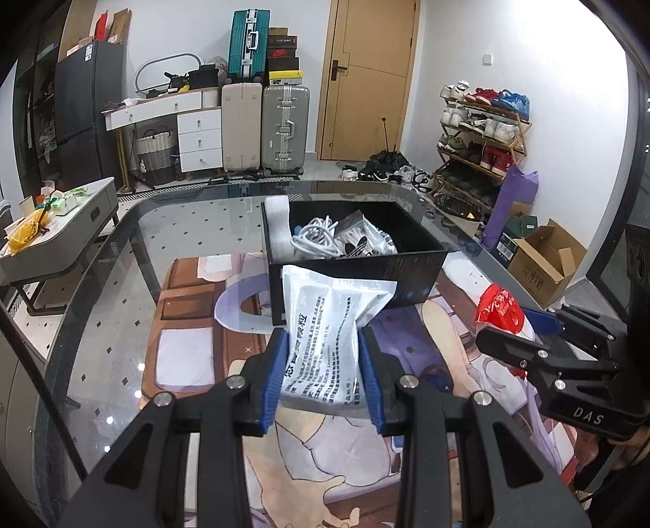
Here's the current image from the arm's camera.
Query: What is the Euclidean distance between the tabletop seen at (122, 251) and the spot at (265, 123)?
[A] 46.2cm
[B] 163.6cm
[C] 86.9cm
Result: B
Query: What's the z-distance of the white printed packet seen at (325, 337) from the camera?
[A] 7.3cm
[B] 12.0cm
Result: B
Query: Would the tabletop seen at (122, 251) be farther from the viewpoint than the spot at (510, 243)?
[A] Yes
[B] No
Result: B
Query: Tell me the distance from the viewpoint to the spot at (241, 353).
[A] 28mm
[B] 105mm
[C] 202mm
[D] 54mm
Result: C
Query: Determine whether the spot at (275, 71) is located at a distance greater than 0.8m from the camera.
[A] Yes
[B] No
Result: A
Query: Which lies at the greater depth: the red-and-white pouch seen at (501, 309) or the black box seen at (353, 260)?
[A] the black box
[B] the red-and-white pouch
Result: A
